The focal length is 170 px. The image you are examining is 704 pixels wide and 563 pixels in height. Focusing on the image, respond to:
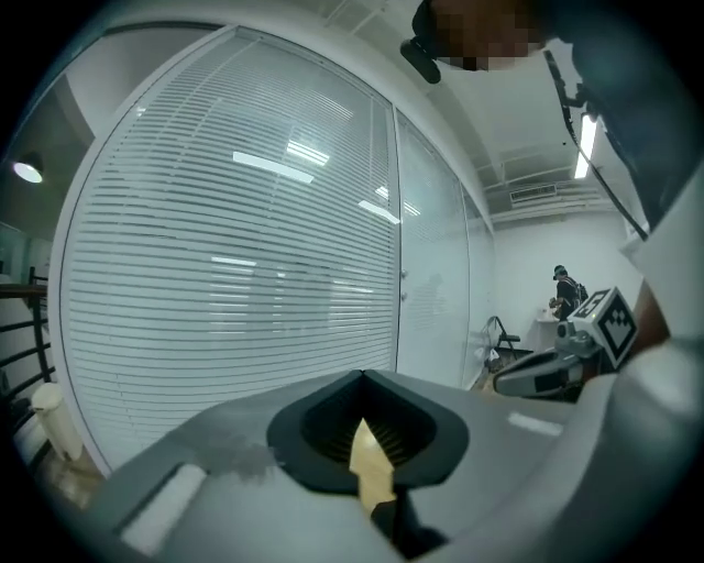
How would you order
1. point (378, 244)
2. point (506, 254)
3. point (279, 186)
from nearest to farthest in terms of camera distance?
1. point (279, 186)
2. point (378, 244)
3. point (506, 254)

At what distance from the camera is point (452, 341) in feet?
3.77

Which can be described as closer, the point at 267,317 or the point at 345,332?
the point at 267,317

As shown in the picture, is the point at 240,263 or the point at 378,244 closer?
the point at 240,263

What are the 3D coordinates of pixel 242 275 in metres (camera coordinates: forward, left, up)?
(0.387, 0.290, 0.018)

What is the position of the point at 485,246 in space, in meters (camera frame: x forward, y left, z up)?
(1.893, -1.800, 0.488)

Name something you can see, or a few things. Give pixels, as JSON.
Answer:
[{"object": "person", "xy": [567, 291]}, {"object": "table", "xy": [373, 463]}]

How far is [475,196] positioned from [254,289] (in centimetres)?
257.2

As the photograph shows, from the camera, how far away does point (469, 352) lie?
4.766ft

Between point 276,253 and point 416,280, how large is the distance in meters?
0.66

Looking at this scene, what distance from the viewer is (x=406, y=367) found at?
787 mm

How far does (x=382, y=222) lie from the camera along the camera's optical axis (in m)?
0.68

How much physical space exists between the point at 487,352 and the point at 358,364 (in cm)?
281.3

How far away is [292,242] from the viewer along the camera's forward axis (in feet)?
1.52

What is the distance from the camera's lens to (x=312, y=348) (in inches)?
19.83

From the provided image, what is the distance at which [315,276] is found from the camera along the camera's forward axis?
1.671 feet

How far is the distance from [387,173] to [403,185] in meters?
0.12

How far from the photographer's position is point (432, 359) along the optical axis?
96.0 centimetres
